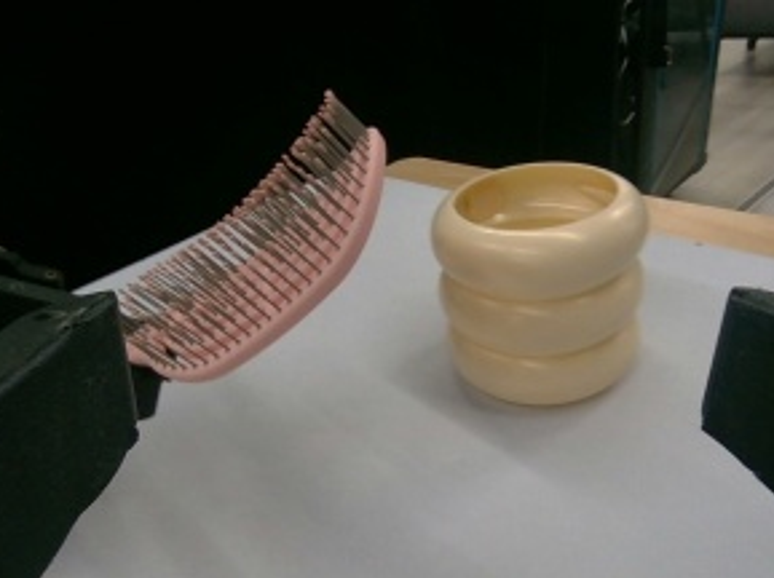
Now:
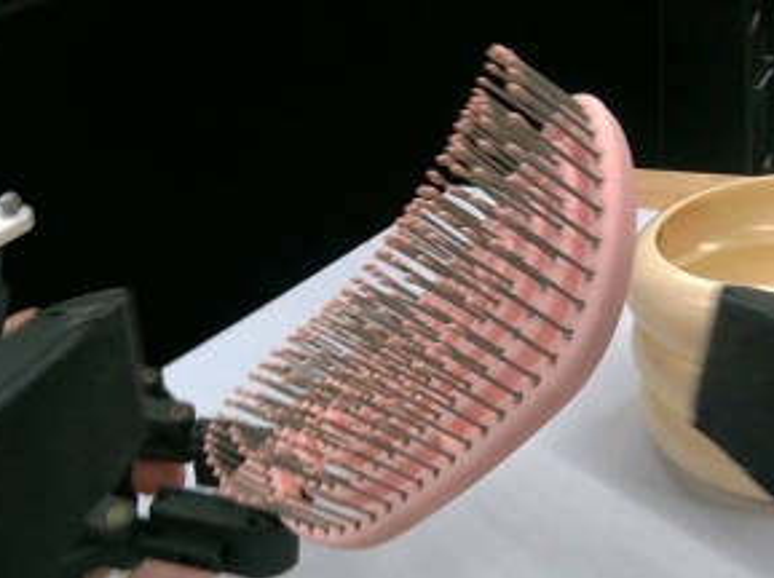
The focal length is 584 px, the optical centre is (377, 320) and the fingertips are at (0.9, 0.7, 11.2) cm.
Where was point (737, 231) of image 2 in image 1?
[523, 205]
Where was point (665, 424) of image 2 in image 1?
[461, 350]
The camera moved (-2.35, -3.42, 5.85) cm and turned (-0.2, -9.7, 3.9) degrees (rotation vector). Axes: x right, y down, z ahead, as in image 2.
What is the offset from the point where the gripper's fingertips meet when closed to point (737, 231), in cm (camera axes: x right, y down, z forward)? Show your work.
Match in image 1: (523, 205)
Lens distortion: small
Corrected for the turn = (523, 205) rotated by (0.2, 9.7, -3.9) degrees = (625, 182)
Shift in x = 625 - 737 = -112 px
Pixels from centre = 625 - 377 = 248 px
Depth = (focal length · move right - pixels from centre · move ahead) / shift = (584 · (-2.35) - 248 · 5.85) / (-112) = (-1372.4 - 1450.8) / (-112) = -2823.2 / (-112) = 25.2 cm
Right of the camera ≈ 15.7 cm
Down from the camera ≈ -3.9 cm
From the fingertips = (right, down, depth) - fingertips = (15.7, -3.9, 25.2) - (0.9, 0.7, 11.2) = (14.8, -4.6, 14.0) cm
Is that point where the fingertips would close? no
